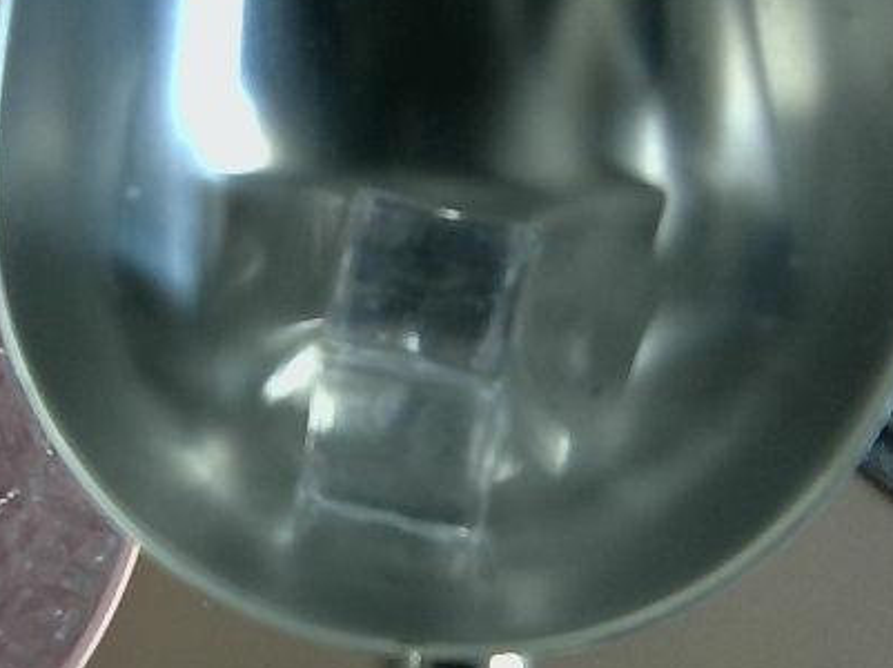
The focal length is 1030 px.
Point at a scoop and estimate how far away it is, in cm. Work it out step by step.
Pixel: (462, 239)
Edges: (30, 395), (889, 395)
Size in the image = 889 - 30 = 859 px
Actual size ~ 10.1 cm
Distance = focal length * actual size / size in the image = 1030 * 10.1 / 859 = 12.1 cm
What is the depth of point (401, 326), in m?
0.119
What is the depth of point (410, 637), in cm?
10.3
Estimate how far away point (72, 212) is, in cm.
11.3
